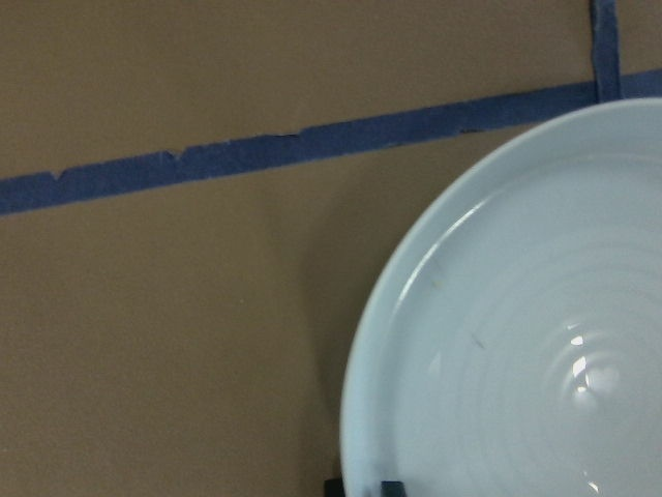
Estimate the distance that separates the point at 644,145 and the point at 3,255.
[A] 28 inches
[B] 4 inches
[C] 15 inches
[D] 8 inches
D
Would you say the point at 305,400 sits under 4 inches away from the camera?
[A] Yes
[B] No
B
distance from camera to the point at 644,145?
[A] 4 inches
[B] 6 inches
B
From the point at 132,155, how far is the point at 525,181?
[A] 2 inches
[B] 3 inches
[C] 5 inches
C
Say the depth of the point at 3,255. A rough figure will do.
6 inches
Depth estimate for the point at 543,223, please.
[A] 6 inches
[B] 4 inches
A
